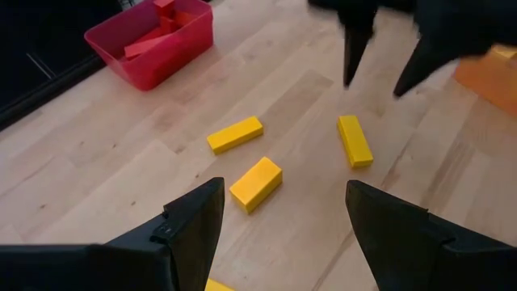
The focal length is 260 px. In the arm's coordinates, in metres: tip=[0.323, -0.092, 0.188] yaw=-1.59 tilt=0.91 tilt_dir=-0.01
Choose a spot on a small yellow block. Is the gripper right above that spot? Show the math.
Small yellow block: pixel (354, 140)
Going straight down, the gripper lands at: (273, 265)
Offset right in the picture ≈ 0.107 m
Offset up in the picture ≈ 0.147 m
Picture right, in the arm's axes = (cos(yaw), sin(yaw)) = (cos(-1.59), sin(-1.59)) = (-0.019, -1.000)
Picture up, in the arm's axes = (-sin(yaw), cos(yaw)) = (1.000, -0.019)
Move = offset right × picture right + offset up × picture up = 0.107 × (-0.019, -1.000) + 0.147 × (1.000, -0.019) = (0.145, -0.110) m
Target = tip + move = (0.323, -0.092) + (0.145, -0.110) = (0.468, -0.202) m
Length of the move = √(0.145² + (-0.110)²) = 0.182 m
Lined up (within 0.02 m)? 0.182 ≥ 0.02, so no
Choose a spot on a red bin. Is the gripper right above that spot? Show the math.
Red bin: pixel (144, 69)
Going straight down, the gripper lands at: (273, 265)
Offset right in the picture ≈ -0.193 m
Offset up in the picture ≈ 0.273 m
Picture right, in the arm's axes = (cos(yaw), sin(yaw)) = (cos(-1.59), sin(-1.59)) = (-0.019, -1.000)
Picture up, in the arm's axes = (-sin(yaw), cos(yaw)) = (1.000, -0.019)
Move = offset right × picture right + offset up × picture up = -0.193 × (-0.019, -1.000) + 0.273 × (1.000, -0.019) = (0.277, 0.188) m
Target = tip + move = (0.323, -0.092) + (0.277, 0.188) = (0.600, 0.096) m
Length of the move = √(0.277² + 0.188²) = 0.335 m
Lined up (within 0.02 m)? 0.335 ≥ 0.02, so no
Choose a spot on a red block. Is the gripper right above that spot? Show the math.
Red block: pixel (139, 48)
Going straight down, the gripper lands at: (273, 265)
Offset right in the picture ≈ -0.211 m
Offset up in the picture ≈ 0.319 m
Picture right, in the arm's axes = (cos(yaw), sin(yaw)) = (cos(-1.59), sin(-1.59)) = (-0.019, -1.000)
Picture up, in the arm's axes = (-sin(yaw), cos(yaw)) = (1.000, -0.019)
Move = offset right × picture right + offset up × picture up = -0.211 × (-0.019, -1.000) + 0.319 × (1.000, -0.019) = (0.323, 0.205) m
Target = tip + move = (0.323, -0.092) + (0.323, 0.205) = (0.646, 0.113) m
Length of the move = √(0.323² + 0.205²) = 0.383 m
Lined up (within 0.02 m)? 0.383 ≥ 0.02, so no
